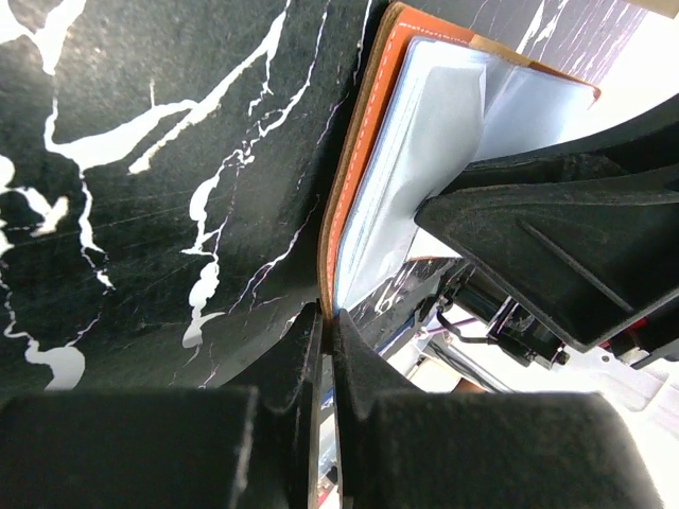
How far from the camera would you say the point at column 47, row 380 is, in mm? Roughly is fine. Don't use digits.
Seventy-six millimetres

how far between the point at column 597, row 163 and the point at column 47, row 380
[mm] Roughly is fine. Don't use digits.
One hundred seventy-seven millimetres

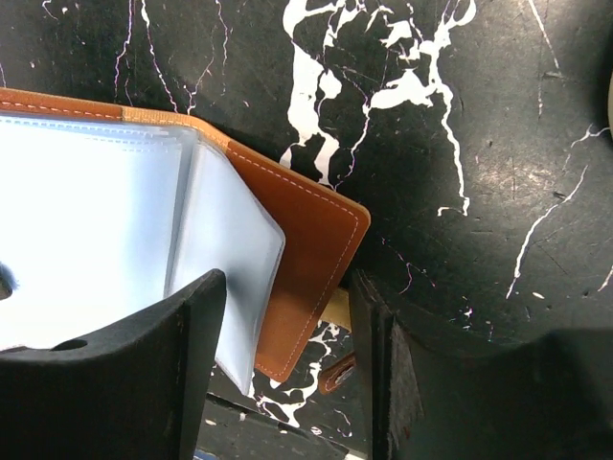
How far from the camera would you say the point at column 360, row 34 is, in mm? Roughly is fine. Don't use digits.
One hundred fourteen millimetres

how far between the point at column 452, row 60 and the point at column 531, row 269
[mm] Roughly is fine. Don't use digits.
Seventy-nine millimetres

